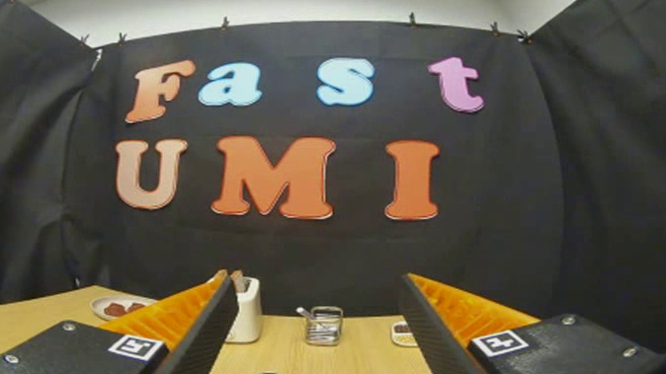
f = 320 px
> Compute the depth of the small plate seen at (117, 309) in camera coordinates. Give it in inches.
30.0
> Compute the depth of the spot at pixel (406, 214) in camera coordinates. Give it in inches.
38.9
> Compute the depth of the spot at pixel (138, 20) in camera coordinates. Give it in inches.
42.7
> Compute the depth of the spot at pixel (121, 249) in camera coordinates. Give it in inches.
38.4
